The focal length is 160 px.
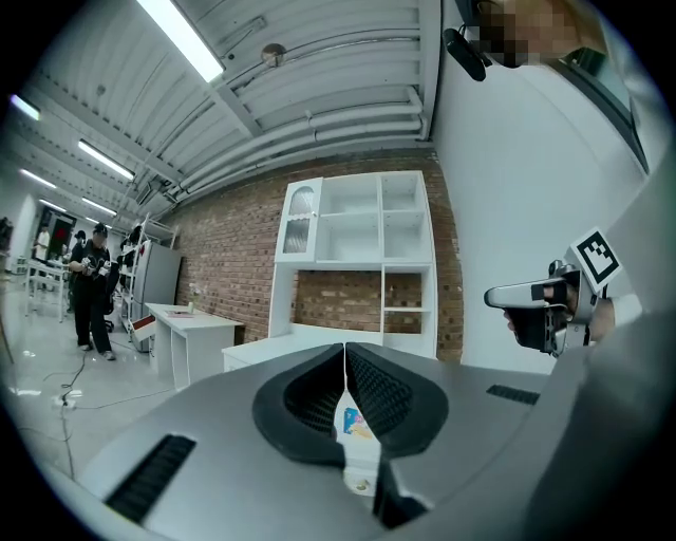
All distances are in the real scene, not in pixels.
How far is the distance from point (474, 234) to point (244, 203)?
2280 mm

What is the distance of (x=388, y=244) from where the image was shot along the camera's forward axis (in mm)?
1125

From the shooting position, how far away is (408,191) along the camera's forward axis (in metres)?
1.138

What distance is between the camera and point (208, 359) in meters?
0.920

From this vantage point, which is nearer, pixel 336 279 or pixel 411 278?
pixel 411 278

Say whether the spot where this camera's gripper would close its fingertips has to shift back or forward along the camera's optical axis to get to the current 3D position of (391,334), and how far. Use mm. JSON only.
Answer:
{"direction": "forward", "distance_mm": 875}

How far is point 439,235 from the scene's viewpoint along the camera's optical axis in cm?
112.3

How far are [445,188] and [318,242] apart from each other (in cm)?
121.5

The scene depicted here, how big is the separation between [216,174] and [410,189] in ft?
7.677

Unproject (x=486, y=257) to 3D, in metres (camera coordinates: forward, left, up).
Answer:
(0.744, -0.858, 0.066)

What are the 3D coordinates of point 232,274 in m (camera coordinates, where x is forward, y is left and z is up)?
(1.504, 1.136, -0.060)

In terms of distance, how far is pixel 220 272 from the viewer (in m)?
1.561

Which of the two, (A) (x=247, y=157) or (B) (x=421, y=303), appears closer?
(B) (x=421, y=303)

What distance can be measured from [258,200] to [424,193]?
1.684 meters

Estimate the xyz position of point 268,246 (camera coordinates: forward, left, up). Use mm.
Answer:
(1458, 690, 212)

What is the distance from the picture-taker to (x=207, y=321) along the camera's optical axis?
1108mm

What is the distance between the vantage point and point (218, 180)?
1.714 m

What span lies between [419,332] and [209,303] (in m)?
2.121

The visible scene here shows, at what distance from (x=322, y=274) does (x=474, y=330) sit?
1.165m

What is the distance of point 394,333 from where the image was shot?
0.986m

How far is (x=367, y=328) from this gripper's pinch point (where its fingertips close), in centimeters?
108.5

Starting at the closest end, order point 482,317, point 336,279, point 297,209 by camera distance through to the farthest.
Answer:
1. point 482,317
2. point 297,209
3. point 336,279

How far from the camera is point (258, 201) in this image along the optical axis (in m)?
1.636

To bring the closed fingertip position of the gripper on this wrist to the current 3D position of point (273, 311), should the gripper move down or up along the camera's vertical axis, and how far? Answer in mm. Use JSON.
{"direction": "down", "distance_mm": 226}

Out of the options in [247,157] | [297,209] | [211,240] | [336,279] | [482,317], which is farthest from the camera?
[211,240]

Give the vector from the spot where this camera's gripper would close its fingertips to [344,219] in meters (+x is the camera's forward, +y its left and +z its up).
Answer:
(0.949, -0.023, 0.390)

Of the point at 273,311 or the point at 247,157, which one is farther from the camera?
the point at 247,157
